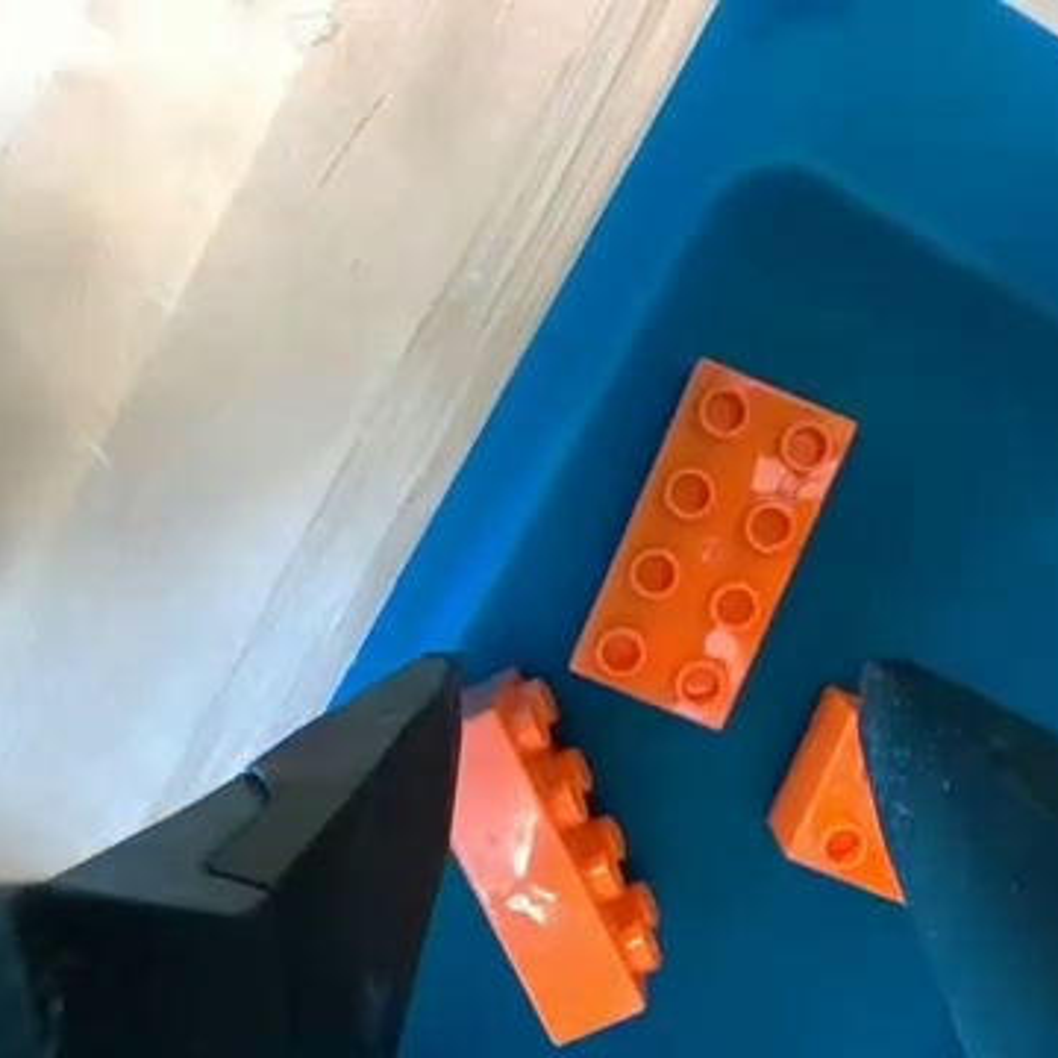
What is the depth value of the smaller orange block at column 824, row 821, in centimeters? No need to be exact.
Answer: 18 centimeters
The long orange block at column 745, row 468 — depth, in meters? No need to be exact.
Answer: 0.18 meters
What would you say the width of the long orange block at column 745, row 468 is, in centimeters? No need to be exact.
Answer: 3 centimeters
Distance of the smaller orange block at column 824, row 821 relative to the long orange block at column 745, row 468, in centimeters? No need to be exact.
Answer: 7 centimeters
